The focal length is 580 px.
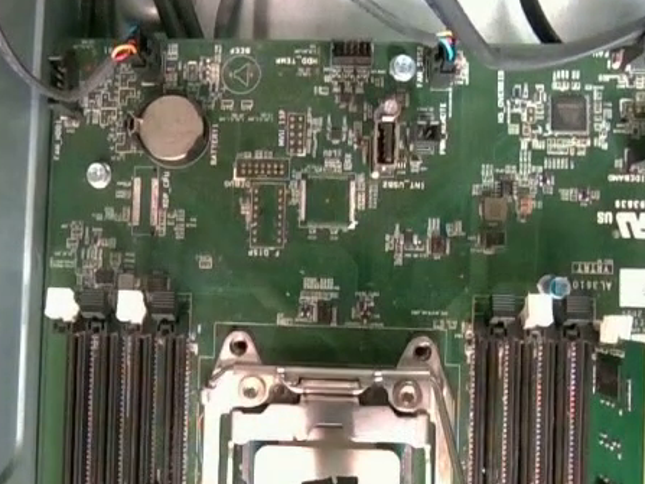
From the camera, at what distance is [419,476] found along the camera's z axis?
0.170m

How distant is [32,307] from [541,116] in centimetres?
16.7

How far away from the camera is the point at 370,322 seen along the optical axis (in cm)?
17.6

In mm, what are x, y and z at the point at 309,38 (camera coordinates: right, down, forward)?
(-5, -69, 197)

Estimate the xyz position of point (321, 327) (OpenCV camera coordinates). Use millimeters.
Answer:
(-1, 26, 176)

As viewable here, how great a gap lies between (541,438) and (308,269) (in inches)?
3.38

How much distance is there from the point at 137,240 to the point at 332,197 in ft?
0.204

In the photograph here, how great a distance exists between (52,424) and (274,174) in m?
0.103

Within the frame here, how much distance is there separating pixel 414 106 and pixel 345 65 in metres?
0.025

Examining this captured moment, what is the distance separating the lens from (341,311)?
0.176 m

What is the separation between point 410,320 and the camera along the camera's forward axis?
0.176 metres

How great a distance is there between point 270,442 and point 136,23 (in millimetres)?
148

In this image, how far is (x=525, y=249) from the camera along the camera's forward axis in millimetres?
178

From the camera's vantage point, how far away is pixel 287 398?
0.556 ft

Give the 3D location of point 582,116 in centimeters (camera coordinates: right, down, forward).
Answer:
(8.0, -3.8, 18.0)

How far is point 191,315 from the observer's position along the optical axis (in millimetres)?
175

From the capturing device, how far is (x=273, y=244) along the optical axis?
17.7cm

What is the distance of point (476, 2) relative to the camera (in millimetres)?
197
